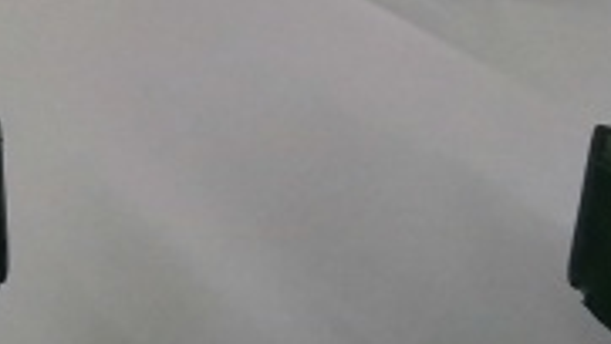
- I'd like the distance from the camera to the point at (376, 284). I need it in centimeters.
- 14.8 centimetres.
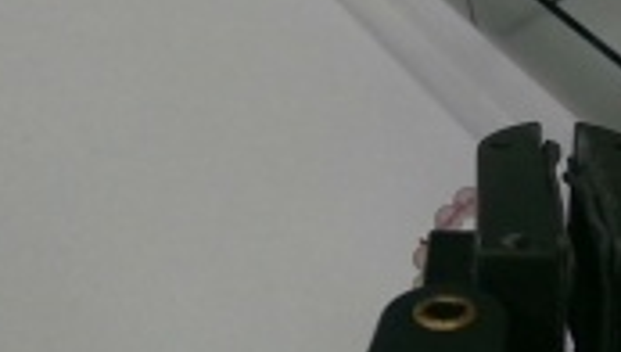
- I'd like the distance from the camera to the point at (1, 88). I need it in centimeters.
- 25.8 centimetres.
